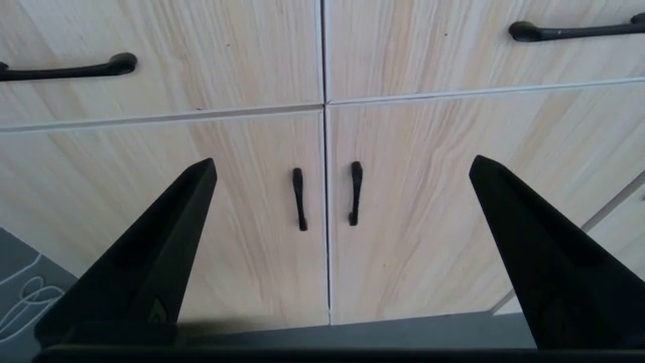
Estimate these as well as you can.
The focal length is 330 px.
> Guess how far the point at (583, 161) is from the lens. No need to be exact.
45 cm
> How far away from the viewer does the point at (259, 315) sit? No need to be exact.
80 cm
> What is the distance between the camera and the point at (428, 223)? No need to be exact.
55 cm
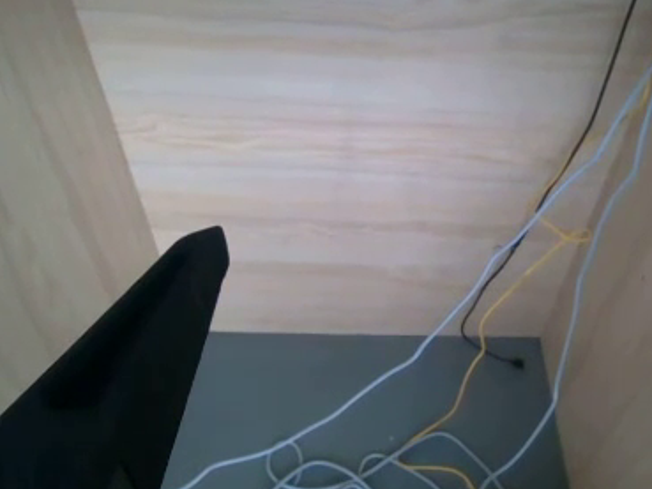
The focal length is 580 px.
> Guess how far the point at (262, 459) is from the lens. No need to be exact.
101 cm
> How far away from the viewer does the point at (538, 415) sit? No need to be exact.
102 cm
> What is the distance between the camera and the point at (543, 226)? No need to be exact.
93 cm
